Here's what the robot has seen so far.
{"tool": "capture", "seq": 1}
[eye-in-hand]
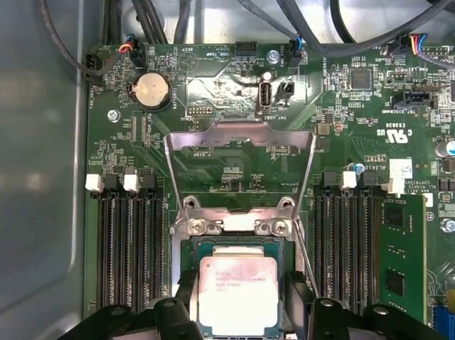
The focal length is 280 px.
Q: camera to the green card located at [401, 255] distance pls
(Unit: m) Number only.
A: 0.139
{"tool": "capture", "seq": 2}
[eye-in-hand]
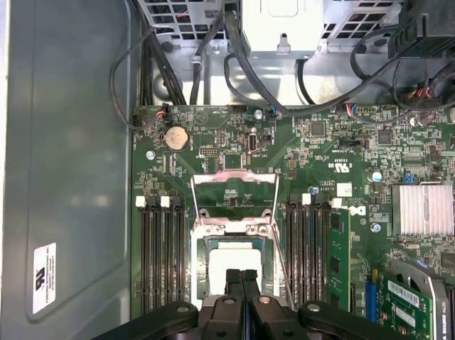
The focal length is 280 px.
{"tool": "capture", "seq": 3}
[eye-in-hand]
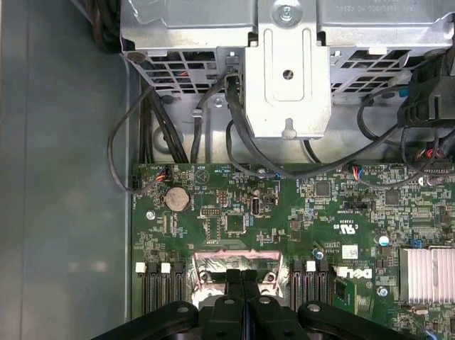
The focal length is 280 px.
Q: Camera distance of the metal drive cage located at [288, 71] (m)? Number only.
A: 0.161
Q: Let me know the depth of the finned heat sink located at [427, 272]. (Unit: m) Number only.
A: 0.225
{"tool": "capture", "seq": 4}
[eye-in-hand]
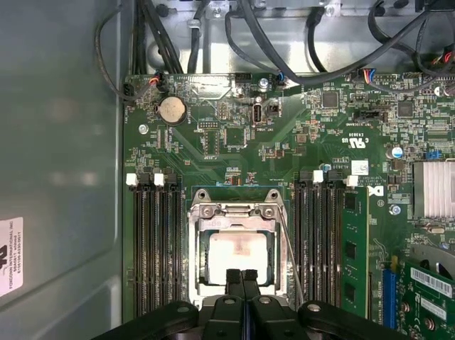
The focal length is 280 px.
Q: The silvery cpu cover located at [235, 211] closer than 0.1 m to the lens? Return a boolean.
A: false
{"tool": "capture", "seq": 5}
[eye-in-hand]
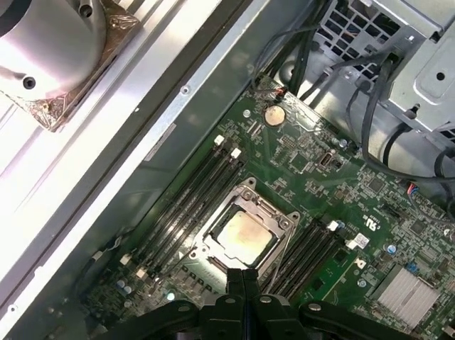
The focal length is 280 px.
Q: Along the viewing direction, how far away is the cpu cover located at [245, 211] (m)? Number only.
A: 0.278
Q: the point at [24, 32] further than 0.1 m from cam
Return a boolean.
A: true
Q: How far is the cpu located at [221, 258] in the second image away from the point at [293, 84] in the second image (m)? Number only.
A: 0.169
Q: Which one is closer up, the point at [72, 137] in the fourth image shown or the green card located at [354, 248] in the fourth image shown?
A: point at [72, 137] in the fourth image shown
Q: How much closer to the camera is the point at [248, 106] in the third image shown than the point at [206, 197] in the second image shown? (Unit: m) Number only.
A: 0.085
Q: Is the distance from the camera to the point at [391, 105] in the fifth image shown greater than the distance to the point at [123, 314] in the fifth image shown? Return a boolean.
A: false
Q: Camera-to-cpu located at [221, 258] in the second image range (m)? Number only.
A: 0.235
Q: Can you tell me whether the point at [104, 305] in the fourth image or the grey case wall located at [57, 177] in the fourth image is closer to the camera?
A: grey case wall located at [57, 177] in the fourth image
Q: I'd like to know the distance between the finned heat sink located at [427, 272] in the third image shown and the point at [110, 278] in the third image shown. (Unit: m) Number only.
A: 0.248
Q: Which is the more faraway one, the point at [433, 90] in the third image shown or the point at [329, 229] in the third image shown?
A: point at [329, 229] in the third image shown
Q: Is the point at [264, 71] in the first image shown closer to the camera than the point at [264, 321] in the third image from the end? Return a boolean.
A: false
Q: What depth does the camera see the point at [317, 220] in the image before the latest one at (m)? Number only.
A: 0.214
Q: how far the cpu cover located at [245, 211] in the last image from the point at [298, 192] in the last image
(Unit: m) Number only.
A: 0.057
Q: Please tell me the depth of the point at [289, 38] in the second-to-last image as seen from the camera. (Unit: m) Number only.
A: 0.234
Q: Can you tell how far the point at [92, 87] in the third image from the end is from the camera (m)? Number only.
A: 0.181
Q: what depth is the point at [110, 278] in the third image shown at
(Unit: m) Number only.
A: 0.208
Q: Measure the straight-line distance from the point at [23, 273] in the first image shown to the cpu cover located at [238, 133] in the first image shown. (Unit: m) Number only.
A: 0.124
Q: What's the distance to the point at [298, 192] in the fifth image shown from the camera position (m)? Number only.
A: 0.282
